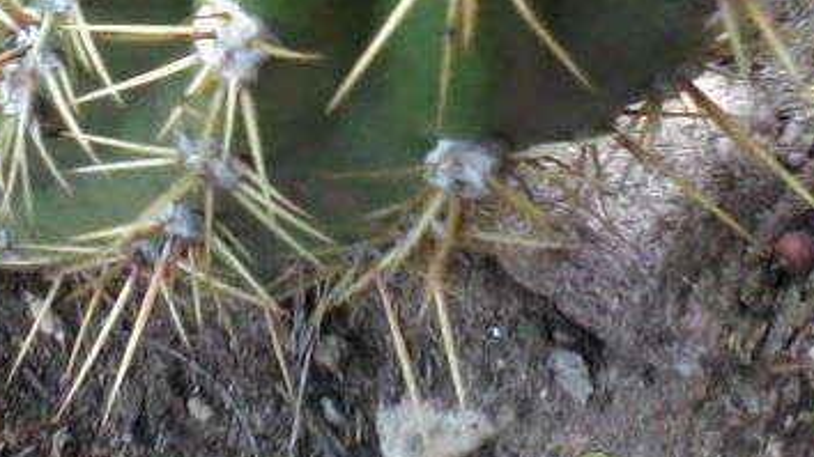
Where along the depth axis is the white stone @ (431, 437), counting from the camera?
A: 49.8 cm B: 24.5 cm C: 12.1 cm D: 5.9 cm
=> A
